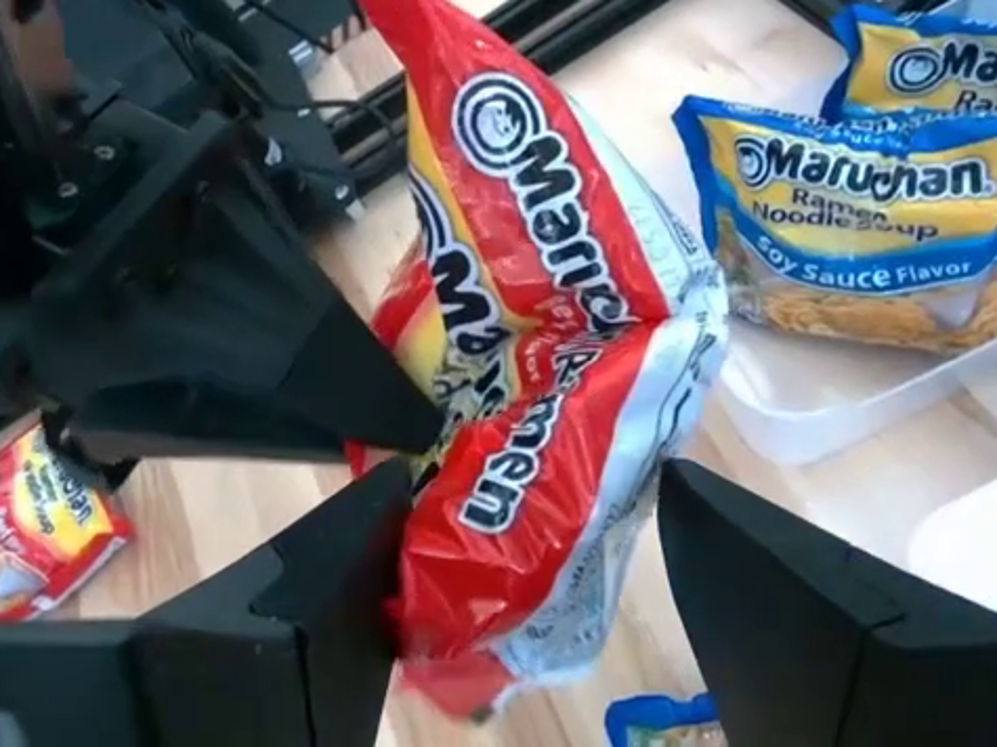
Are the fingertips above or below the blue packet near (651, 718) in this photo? above
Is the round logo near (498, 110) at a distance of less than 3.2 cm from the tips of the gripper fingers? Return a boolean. false
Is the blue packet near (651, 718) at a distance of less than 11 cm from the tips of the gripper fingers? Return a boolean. false
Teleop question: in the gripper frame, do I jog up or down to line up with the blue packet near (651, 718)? down
